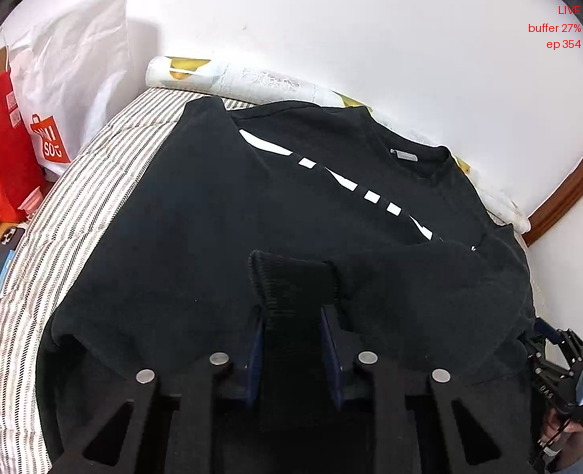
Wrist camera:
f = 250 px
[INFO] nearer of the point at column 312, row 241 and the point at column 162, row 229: the point at column 162, row 229
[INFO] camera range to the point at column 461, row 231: 27.1cm
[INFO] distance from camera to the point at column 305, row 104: 25.6cm
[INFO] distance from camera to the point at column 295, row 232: 16.8cm
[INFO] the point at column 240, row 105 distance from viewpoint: 27.4cm
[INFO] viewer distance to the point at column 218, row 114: 18.6cm
